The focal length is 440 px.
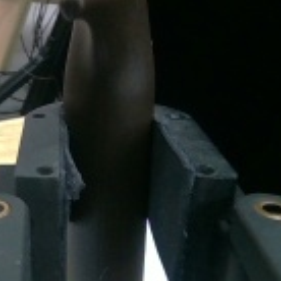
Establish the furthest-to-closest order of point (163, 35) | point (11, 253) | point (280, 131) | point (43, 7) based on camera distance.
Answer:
point (43, 7)
point (163, 35)
point (280, 131)
point (11, 253)

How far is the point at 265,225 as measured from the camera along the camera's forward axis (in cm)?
7.3

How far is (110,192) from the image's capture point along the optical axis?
97 mm

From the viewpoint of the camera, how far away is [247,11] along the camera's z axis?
1.160m

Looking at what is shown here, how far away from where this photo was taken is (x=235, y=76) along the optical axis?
47.23 inches

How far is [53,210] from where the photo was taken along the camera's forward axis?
0.255ft

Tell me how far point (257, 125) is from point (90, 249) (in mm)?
1124

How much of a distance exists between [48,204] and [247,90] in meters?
1.152

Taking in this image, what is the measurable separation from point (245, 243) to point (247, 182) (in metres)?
1.176

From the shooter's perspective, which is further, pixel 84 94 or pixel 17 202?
pixel 84 94

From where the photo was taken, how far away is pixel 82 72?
9.4 cm

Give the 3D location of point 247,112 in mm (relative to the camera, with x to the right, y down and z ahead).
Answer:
(264, -70, 1194)

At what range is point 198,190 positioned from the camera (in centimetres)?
8.0

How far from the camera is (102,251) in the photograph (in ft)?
0.325

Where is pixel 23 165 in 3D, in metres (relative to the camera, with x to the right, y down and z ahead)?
(-0.022, 0.005, 0.080)

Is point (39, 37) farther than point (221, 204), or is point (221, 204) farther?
point (39, 37)

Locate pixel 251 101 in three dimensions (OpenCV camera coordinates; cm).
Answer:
(27.2, -10.0, 118.2)

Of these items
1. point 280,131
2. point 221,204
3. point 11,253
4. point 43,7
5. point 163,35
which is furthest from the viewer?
point 43,7

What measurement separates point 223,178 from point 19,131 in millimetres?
430

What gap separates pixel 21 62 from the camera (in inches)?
77.50

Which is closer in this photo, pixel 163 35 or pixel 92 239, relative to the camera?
pixel 92 239

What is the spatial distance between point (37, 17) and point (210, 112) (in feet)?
3.304

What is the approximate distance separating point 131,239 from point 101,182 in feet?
0.052
